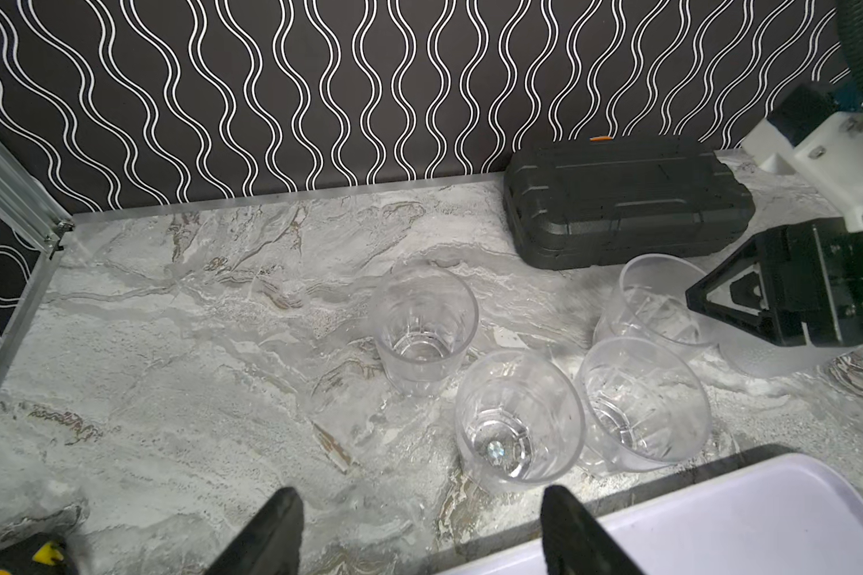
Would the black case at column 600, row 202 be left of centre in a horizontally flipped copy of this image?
Yes.

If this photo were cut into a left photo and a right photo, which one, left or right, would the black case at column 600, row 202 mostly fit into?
Right.

